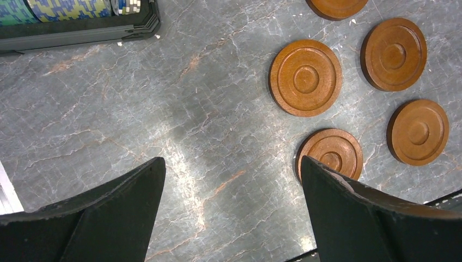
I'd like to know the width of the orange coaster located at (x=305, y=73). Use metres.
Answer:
0.108 m or so.
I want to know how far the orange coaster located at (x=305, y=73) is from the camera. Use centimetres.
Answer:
Roughly 34.0 cm from the viewpoint.
